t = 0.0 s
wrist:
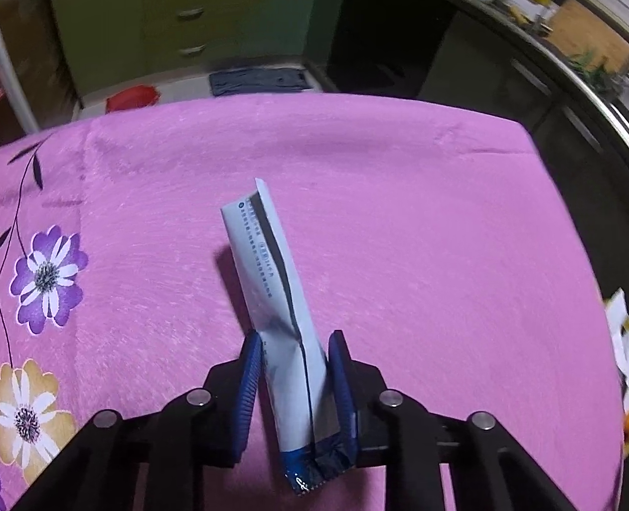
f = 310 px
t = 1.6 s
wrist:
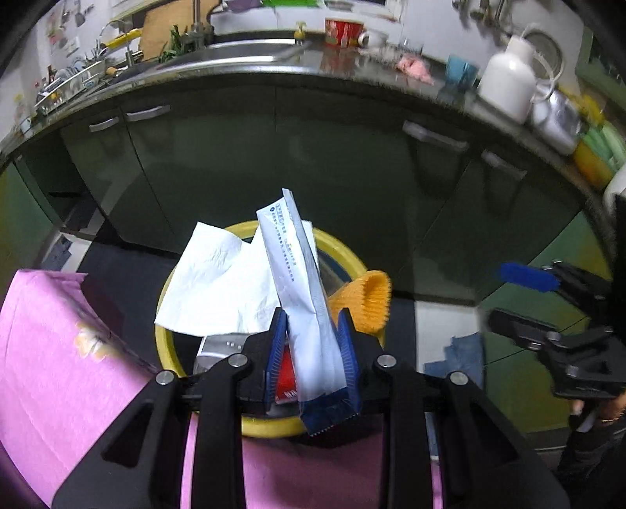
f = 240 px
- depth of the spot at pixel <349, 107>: 37.1 centimetres
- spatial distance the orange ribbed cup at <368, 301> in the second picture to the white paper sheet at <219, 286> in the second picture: 14.7 centimetres
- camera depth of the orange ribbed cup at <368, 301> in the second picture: 20.0 centimetres
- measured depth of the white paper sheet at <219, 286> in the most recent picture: 23.3 centimetres
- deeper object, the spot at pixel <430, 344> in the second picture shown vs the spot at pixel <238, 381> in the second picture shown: The spot at pixel <430, 344> in the second picture shown
